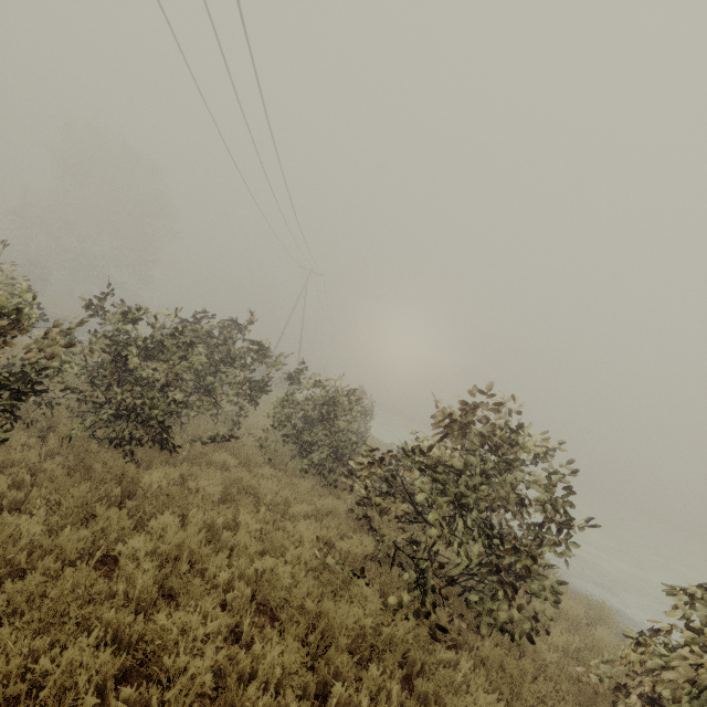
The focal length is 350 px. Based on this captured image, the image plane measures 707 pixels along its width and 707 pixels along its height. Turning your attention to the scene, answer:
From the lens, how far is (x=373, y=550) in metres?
7.16

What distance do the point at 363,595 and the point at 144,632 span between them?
273 centimetres

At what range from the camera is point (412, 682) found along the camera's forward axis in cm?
448

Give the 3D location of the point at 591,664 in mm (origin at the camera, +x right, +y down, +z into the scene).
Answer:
(3422, 4471, 5082)

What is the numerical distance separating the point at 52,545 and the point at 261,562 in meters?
2.44

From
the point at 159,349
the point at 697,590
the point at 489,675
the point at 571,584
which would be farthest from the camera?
the point at 571,584

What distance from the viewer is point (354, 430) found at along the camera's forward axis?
1209cm

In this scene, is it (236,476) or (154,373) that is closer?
(154,373)

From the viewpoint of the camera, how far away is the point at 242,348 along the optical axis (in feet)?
32.2

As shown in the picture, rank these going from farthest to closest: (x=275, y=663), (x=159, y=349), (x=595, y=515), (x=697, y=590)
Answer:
(x=595, y=515)
(x=159, y=349)
(x=697, y=590)
(x=275, y=663)

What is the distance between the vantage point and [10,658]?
2828mm

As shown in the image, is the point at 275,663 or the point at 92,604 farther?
the point at 275,663

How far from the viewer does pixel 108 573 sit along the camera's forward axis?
4.39m

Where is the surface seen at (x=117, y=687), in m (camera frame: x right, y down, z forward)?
(-2.12, 3.00, 3.17)

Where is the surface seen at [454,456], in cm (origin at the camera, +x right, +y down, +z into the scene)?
(180, 184, 630)

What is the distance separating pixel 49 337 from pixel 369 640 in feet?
17.5

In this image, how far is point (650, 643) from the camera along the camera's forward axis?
414 centimetres

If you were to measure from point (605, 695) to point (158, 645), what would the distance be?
6311 millimetres
